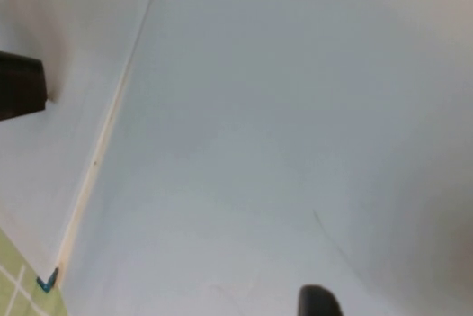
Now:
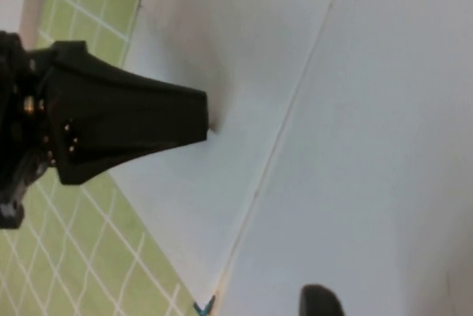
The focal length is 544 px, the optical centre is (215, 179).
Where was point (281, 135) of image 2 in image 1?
[117, 102]
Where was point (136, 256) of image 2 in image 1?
out of view
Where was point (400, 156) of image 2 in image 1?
[220, 112]
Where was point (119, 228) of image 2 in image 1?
out of view
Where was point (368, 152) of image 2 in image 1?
[193, 111]
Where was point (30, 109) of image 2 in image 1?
out of view
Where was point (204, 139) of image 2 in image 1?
[42, 109]
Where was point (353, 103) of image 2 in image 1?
[179, 67]
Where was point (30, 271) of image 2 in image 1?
out of view
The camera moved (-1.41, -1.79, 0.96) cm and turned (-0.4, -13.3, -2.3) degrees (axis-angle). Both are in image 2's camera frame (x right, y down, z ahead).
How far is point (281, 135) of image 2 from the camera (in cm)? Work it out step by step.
In image 1: (117, 102)
Lens distortion: small
Corrected for the turn = (117, 102) rotated by (0.4, 13.3, 2.3) degrees = (247, 98)
Shift in y = 98 - 135 = -37 px
Pixels from centre = 98 - 179 = -81 px
Depth = (focal length · move down - pixels from centre · move ahead) / shift = (544 · (-1.79) - (-81) · 0.96) / (-37) = (-973.76 - (-77.76)) / (-37) = -896 / (-37) = 24.2 cm
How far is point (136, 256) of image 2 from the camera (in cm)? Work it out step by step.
In image 1: out of view, so can't triangulate
Estimated depth ≈ 35.5 cm
